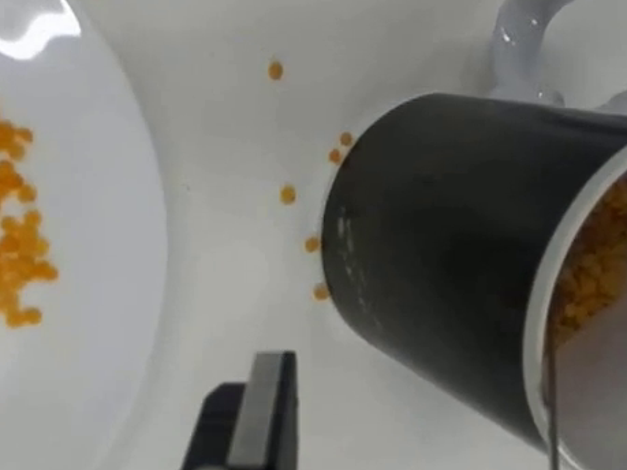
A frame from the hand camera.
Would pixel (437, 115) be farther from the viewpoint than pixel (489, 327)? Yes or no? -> yes
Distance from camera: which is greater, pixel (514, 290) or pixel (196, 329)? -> pixel (196, 329)
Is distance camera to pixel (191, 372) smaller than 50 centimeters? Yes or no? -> yes
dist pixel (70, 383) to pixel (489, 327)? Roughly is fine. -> 11 centimeters
